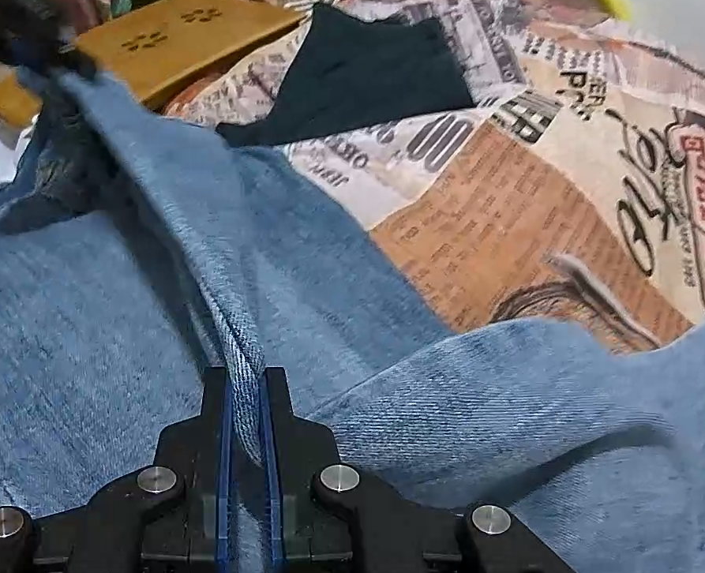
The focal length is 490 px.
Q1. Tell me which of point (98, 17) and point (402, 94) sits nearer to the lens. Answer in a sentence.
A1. Point (402, 94) sits closer.

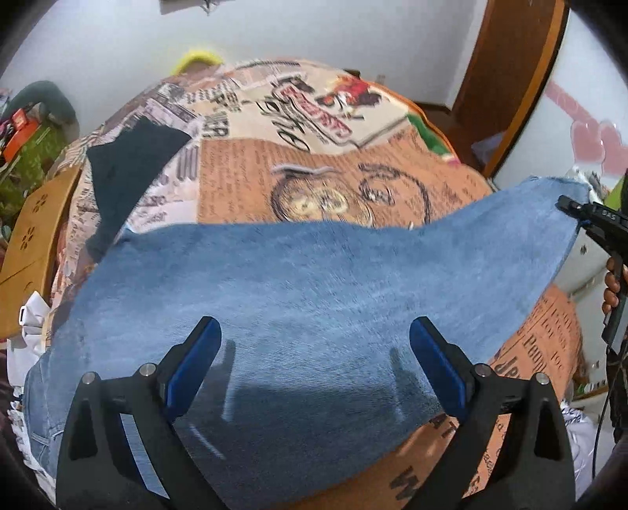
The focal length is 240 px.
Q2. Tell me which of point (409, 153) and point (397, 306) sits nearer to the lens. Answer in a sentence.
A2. Point (397, 306) sits closer.

